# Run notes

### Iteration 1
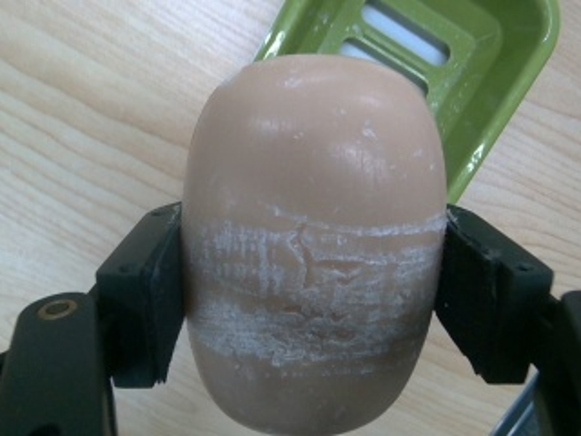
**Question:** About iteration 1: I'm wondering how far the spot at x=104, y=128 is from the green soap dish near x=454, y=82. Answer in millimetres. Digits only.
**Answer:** 149


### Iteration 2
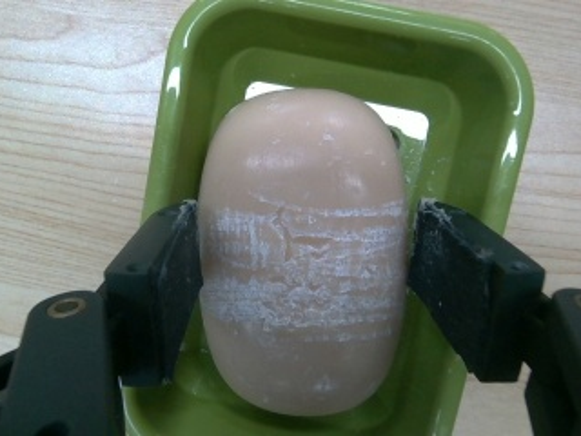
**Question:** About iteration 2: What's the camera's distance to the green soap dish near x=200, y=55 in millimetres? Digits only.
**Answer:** 100

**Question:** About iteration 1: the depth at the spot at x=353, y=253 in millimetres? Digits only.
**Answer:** 64


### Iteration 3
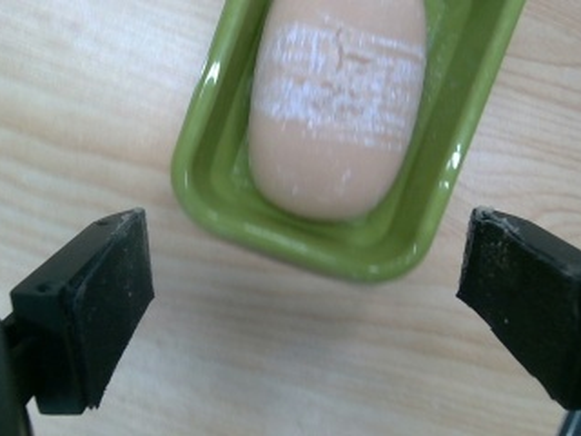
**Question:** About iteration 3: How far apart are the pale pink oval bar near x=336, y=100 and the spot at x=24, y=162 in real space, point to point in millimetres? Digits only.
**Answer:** 125

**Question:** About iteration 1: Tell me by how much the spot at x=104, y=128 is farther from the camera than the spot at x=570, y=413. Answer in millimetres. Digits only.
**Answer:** 109

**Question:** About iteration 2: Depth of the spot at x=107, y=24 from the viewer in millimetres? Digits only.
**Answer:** 130

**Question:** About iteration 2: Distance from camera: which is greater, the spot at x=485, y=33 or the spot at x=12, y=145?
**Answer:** spot at x=12, y=145

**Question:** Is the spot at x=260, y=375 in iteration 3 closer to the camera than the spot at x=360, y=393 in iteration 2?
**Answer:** no

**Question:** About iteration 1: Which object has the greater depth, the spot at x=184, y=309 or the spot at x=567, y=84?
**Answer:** spot at x=567, y=84

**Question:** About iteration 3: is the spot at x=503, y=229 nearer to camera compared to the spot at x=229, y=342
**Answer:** yes

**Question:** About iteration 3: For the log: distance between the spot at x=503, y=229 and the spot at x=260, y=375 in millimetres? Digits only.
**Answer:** 128

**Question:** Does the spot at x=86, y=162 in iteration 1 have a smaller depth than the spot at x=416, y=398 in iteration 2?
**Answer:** no

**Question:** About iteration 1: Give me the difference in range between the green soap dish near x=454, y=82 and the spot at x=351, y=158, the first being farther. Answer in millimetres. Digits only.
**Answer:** 100

